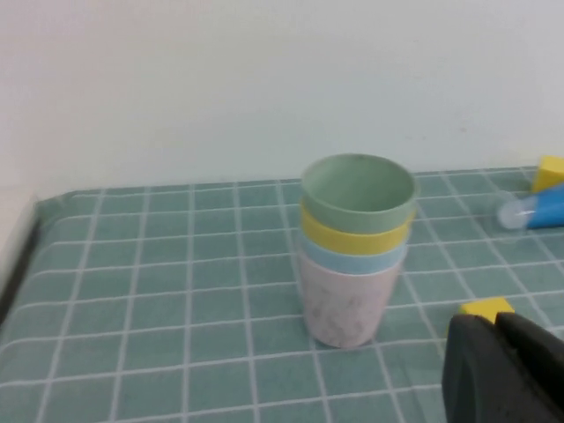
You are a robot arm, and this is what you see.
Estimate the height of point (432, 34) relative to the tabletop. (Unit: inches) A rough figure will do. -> It's 7 inches up.
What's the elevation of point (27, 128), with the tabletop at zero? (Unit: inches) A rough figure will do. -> Its height is 3 inches.
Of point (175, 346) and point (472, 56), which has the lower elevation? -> It's point (175, 346).
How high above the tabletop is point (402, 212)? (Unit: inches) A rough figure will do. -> It's 5 inches up.
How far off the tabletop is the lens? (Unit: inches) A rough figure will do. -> The camera is at 13 inches.
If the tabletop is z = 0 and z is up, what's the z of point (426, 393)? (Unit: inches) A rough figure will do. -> It's 0 inches up.
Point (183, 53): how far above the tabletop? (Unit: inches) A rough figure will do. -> Its height is 6 inches.
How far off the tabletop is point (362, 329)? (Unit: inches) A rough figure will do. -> It's 1 inch up.
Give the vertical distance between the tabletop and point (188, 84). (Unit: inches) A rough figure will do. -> It's 5 inches up.
